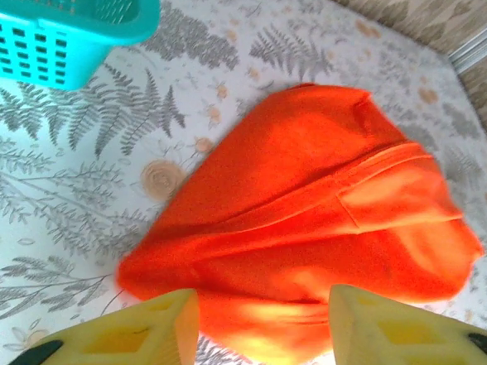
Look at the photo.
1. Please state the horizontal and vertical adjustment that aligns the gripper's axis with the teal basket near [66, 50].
0.124 meters left, 0.061 meters up
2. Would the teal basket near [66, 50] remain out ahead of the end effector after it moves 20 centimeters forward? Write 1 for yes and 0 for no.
0
